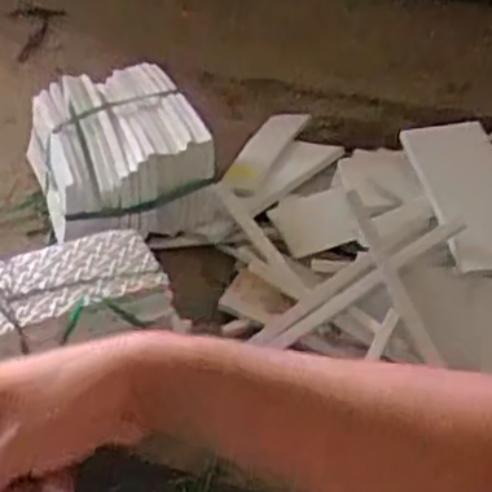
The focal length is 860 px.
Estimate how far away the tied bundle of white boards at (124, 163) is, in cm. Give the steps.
Endpoints: (27, 152), (215, 152)
Real span ≈ 26.2 cm
Span in the image = 215 − 27 = 188 px
Depth = focal length × real span ÷ span in the image = 860 × 26.2 ÷ 188 = 119.9 cm
